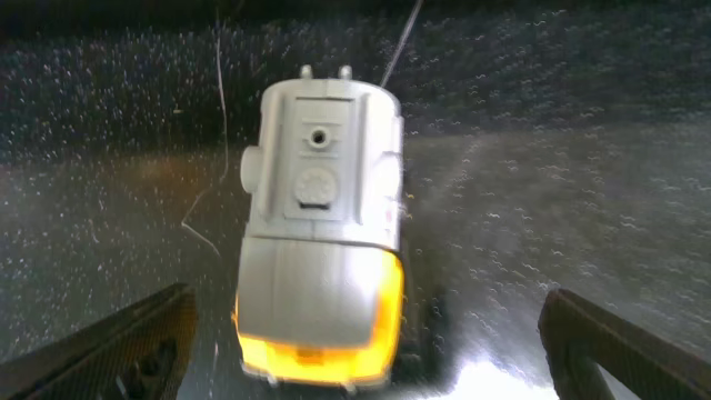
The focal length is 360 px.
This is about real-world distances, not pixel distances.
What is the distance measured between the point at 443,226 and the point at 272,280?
98 millimetres

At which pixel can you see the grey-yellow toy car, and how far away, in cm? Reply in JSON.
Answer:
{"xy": [320, 200], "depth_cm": 9.6}

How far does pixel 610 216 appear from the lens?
16.9cm

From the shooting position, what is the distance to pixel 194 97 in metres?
0.184

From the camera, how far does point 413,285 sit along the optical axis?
16.1cm

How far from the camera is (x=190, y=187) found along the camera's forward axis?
0.565 ft

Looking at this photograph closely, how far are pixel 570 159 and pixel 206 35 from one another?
7.84 inches

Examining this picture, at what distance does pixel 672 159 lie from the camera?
0.175 m

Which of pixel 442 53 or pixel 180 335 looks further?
pixel 442 53

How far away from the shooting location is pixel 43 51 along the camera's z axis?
0.628ft

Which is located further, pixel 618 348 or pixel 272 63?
pixel 272 63

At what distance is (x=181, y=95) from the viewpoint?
18.4cm

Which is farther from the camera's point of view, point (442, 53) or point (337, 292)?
point (442, 53)

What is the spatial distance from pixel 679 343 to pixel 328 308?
164 mm

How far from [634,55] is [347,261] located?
0.664 ft

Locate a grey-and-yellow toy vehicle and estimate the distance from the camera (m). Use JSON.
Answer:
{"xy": [322, 222], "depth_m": 0.096}

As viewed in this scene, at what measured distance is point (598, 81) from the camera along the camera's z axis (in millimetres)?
186

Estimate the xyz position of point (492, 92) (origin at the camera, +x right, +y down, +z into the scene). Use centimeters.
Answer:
(7.4, -5.6, 18.4)

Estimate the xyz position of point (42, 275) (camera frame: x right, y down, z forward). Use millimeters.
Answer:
(-140, 34, 163)
